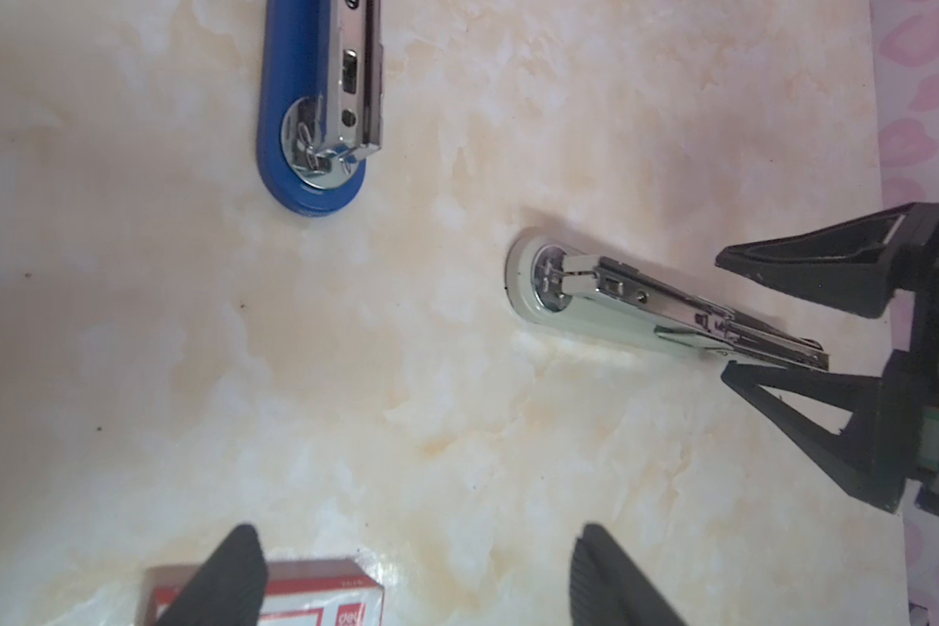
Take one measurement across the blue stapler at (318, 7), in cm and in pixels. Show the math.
Actual size: about 3.7 cm
Edges: (267, 6), (379, 9)
Size in pixels = sqrt((379 - 267)^2 + (9 - 6)^2) = 112 px
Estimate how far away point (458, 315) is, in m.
0.208
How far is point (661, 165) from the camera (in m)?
0.304
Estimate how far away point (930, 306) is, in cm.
20.5
